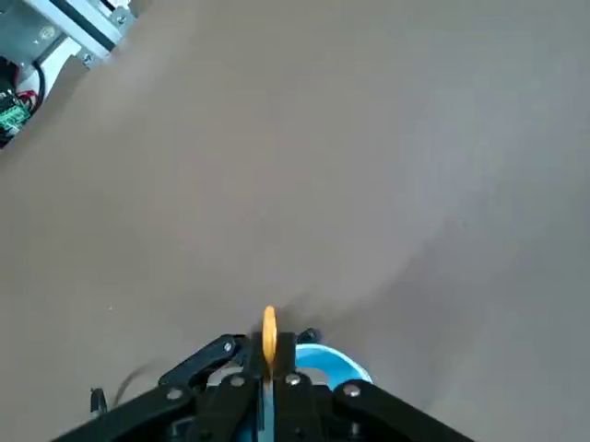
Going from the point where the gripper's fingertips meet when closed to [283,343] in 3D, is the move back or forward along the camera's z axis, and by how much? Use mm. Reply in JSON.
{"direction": "back", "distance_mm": 19}

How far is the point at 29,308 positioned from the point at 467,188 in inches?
16.70

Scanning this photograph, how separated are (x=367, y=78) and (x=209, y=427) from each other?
0.29 metres

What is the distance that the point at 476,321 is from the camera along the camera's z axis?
0.787ft

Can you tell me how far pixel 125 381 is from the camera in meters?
0.31

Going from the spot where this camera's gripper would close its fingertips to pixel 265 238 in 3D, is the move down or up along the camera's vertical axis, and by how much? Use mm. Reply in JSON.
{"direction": "up", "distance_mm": 42}

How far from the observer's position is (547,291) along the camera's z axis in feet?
0.76

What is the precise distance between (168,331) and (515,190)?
0.30 m

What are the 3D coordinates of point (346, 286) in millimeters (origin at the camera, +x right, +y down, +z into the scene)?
(38, 49, 270)

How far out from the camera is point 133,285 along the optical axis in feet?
1.08

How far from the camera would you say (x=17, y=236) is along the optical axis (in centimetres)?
38.7

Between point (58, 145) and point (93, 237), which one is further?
point (58, 145)

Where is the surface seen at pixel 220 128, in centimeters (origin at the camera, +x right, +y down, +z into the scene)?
(-7.1, -8.8, 33.4)

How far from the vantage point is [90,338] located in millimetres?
331

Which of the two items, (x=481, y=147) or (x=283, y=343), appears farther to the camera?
(x=481, y=147)

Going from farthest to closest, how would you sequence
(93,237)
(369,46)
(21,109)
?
(21,109) > (93,237) > (369,46)

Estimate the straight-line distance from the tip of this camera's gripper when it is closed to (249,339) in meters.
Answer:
0.08

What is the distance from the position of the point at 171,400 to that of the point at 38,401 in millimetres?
335

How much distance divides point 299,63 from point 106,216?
23.9 centimetres

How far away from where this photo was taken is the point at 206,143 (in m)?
0.34

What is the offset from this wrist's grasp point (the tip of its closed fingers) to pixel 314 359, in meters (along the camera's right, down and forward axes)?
(0.019, 0.023, 0.045)

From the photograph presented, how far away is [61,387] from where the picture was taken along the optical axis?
12.96 inches

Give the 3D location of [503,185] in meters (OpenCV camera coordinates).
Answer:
(0.147, -0.026, 0.251)

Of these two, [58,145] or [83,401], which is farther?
[58,145]

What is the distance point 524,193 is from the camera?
0.25 m

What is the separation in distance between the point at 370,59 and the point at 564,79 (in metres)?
0.14

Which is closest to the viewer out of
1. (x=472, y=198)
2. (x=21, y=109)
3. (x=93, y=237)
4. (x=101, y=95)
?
(x=472, y=198)
